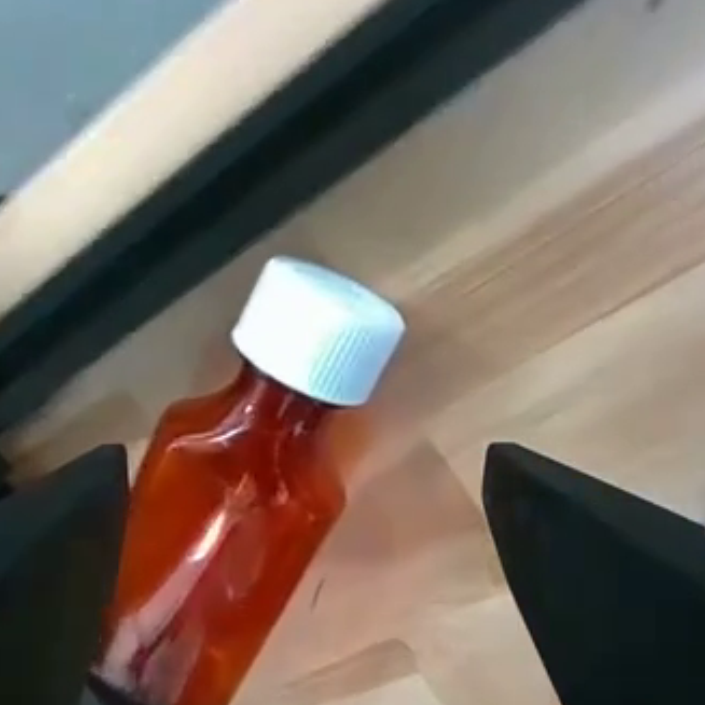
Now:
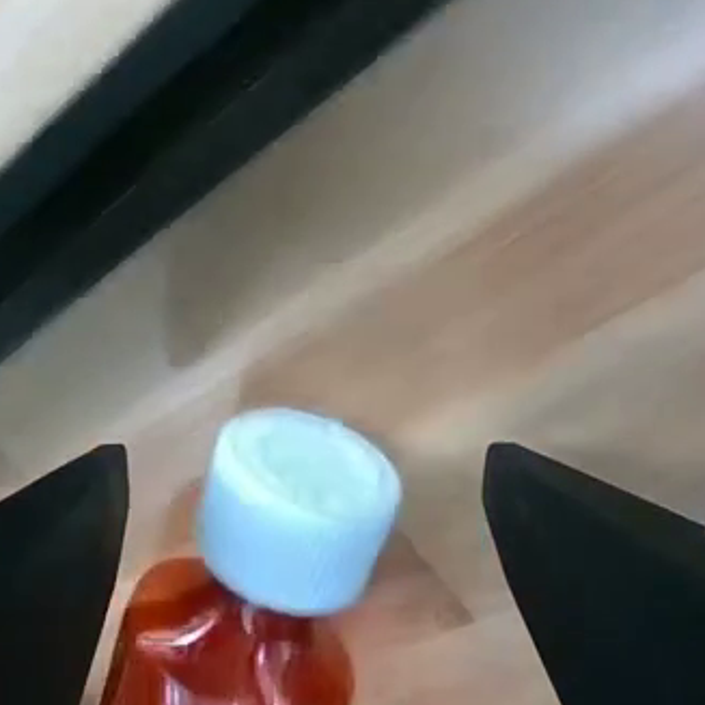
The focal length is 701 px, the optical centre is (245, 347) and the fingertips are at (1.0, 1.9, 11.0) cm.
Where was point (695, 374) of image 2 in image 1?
[690, 352]
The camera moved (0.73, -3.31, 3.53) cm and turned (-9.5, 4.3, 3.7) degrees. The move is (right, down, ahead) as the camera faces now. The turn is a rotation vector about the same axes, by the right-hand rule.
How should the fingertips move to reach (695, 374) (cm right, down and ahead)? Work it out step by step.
In image 1: (690, 352)
Lens distortion: small
With the camera's turn undone = (690, 352) rotated by (9.5, -4.3, -3.7) degrees = (621, 211)
Shift in y = 211 − 374 = -163 px
Pixels from centre = 211 − 347 = -136 px
Depth = (focal length × move down − pixels from centre × move ahead) ÷ shift = (701 × (-3.31) − (-136) × 3.53) ÷ (-163) = (-2320.31 − (-480.08)) ÷ (-163) = -1840.23 ÷ (-163) = 11.3 cm
Right of the camera = (x − centre x) × depth ÷ focal length = (695 − 245) × 11.3 ÷ 701 = 7.3 cm
Down from the camera = (y − centre y) × depth ÷ focal length = (374 − 347) × 11.3 ÷ 701 = 0.4 cm
Offset = (right, down, depth) − fingertips = (7.3, 0.4, 11.3) − (1.0, 1.9, 11.0) = (6.3, -1.5, 0.3) cm
Between the fingers? no
